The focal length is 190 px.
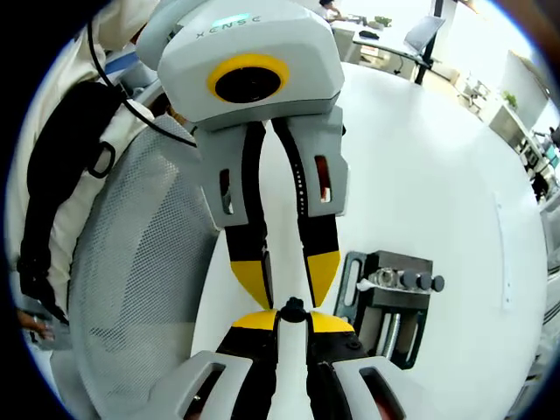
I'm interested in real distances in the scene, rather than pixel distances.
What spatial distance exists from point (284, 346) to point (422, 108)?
634mm

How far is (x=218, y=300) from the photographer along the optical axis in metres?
0.219

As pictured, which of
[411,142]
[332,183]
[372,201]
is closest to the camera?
[332,183]

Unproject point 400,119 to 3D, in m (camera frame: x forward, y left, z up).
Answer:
(0.325, -0.261, 0.238)

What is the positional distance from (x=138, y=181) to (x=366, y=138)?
37.1cm

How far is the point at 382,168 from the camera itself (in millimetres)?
275

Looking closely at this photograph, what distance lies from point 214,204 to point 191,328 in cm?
26.1

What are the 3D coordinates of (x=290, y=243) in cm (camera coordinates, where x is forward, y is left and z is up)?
(24.1, -0.4, -2.8)

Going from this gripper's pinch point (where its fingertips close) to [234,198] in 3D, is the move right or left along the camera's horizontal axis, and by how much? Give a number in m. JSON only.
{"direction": "left", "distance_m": 0.035}

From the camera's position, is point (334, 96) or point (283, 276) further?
point (283, 276)

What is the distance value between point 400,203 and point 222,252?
0.274 m

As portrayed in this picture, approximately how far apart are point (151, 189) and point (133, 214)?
0.042 metres

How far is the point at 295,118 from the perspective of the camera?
0.093 m

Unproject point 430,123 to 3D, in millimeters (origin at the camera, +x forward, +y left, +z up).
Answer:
(323, -370, 255)

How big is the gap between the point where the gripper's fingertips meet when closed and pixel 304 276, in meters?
0.101

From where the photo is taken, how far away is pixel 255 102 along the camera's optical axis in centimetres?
6.8

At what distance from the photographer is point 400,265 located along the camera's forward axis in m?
0.177

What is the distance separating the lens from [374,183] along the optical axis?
26.6 centimetres

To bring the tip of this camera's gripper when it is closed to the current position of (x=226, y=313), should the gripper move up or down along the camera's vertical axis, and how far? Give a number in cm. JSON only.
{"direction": "down", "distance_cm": 5.8}

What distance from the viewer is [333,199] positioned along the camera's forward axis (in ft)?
0.346

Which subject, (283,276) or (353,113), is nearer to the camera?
(283,276)

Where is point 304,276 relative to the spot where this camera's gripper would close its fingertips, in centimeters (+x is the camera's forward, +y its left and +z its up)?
(9.9, -1.7, -0.7)

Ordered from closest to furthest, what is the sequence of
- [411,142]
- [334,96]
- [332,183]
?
[334,96] → [332,183] → [411,142]

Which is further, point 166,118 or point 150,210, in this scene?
point 150,210

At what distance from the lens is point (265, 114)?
0.082m

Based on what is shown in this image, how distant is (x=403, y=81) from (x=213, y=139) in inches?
27.71

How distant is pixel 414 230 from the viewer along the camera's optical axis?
23.4cm
